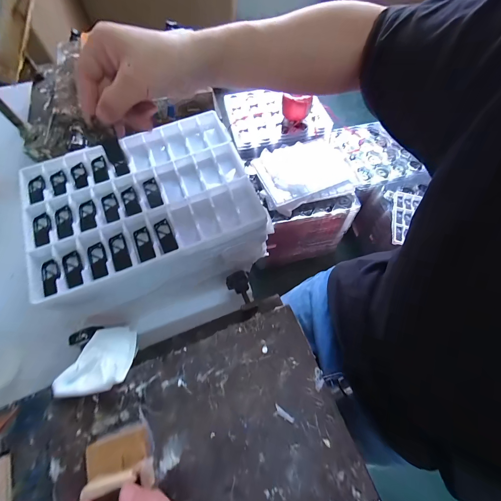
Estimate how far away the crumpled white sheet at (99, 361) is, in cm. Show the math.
Endpoints: (127, 326), (66, 398)
Physical size ≈ 11.4 cm
Size in pixels = √((127 - 66)² + (398 - 326)²) = 94 px
Focal length ≈ 240 px
Depth = focal length × physical size / size in pixels = 240 × 11.4 / 94 = 29.1 cm
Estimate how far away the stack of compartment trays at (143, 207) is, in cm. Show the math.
Endpoints: (26, 269), (262, 203)
Physical size ≈ 38.7 cm
Size in pixels = √((262 - 26)² + (269 - 203)²) = 245 px
Depth = focal length × physical size / size in pixels = 240 × 38.7 / 245 = 37.9 cm
